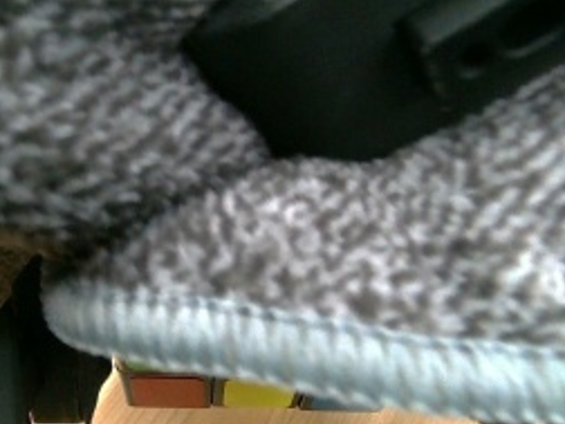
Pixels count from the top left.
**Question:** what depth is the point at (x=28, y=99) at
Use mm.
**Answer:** The depth is 41 millimetres.

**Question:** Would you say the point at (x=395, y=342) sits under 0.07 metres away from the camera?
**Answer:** Yes.

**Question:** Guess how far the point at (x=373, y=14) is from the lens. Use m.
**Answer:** That's 0.04 metres.

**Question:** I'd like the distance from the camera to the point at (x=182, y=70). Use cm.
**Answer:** Its depth is about 5 centimetres.

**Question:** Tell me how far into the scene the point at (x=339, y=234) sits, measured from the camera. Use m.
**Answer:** It's about 0.05 metres away.

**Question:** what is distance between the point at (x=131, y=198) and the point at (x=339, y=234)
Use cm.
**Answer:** Close to 2 centimetres.

